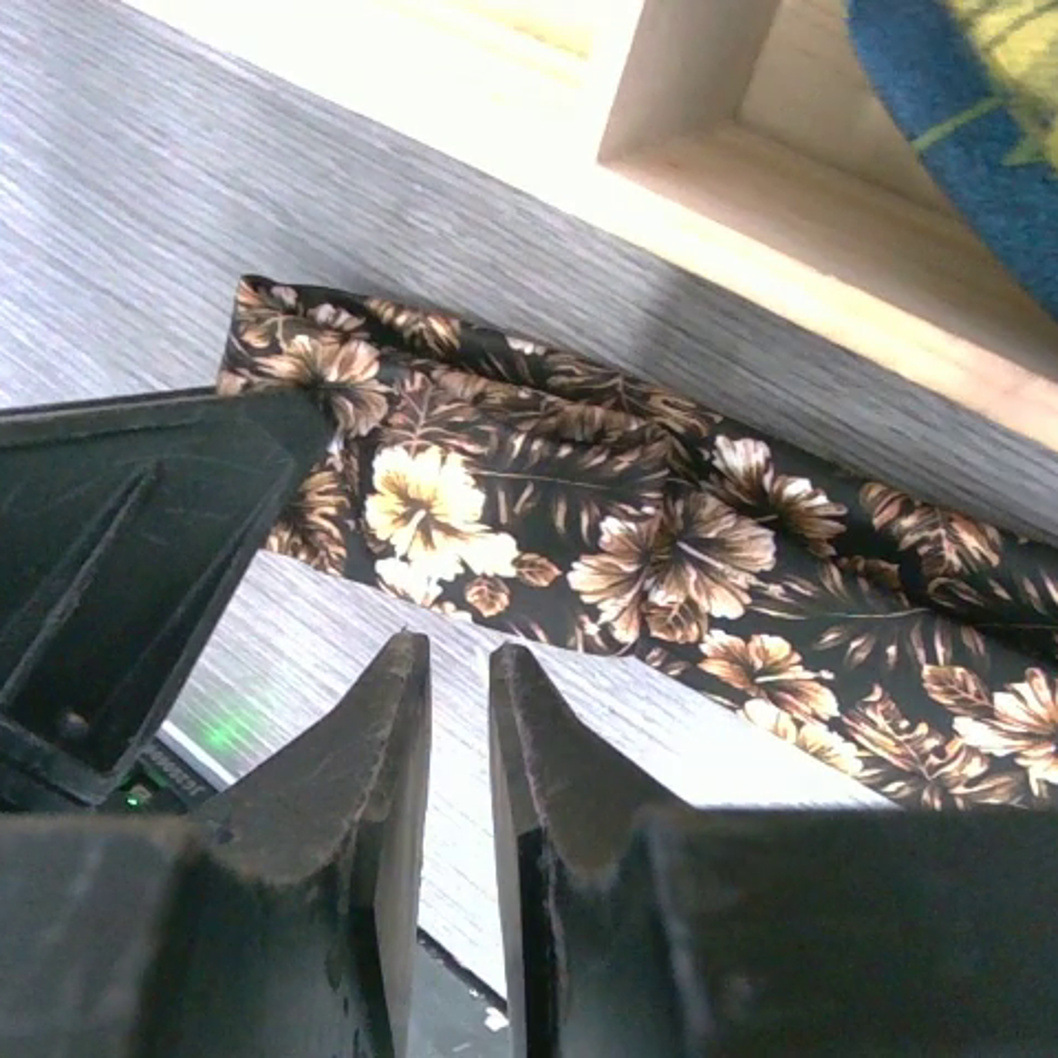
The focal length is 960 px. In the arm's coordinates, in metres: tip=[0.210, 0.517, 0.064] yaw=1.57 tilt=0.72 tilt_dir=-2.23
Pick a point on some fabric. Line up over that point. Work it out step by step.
Fabric: at (536, 494)
Going straight down, the gripper lands at: (538, 591)
Gap right in the picture ≈ -0.002 m
Gap up in the picture ≈ 0.017 m
Picture right, in the arm's axes = (cos(yaw), sin(yaw)) = (cos(1.57), sin(1.57)) = (0.001, 1.000)
Picture up, in the arm's axes = (-sin(yaw), cos(yaw)) = (-1.000, 0.001)
Move = gap right · picture right + gap up · picture up = -0.002 · (0.001, 1.000) + 0.017 · (-1.000, 0.001) = (-0.017, -0.002) m
New position = tip + move = (0.210, 0.517) + (-0.017, -0.002) = (0.193, 0.515) m
Distance to move = √((-0.017)² + (-0.002)²) = 0.017 m
Already lined up (within 0.02 m)? 0.017 < 0.02, so yes
